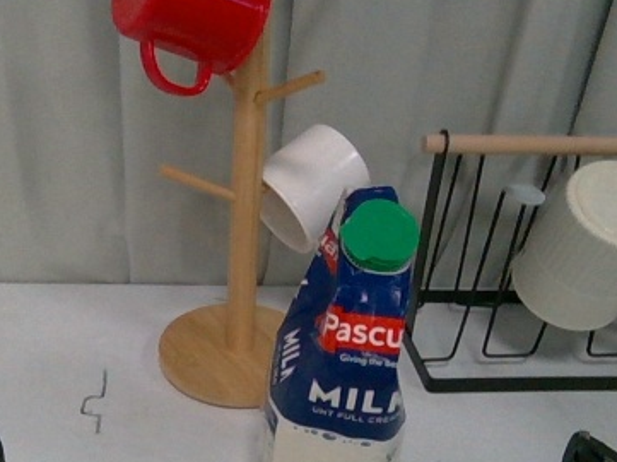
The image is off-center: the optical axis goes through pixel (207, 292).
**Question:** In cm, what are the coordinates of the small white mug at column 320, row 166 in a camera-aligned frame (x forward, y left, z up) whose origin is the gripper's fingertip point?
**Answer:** (36.8, -6.8, 10.8)

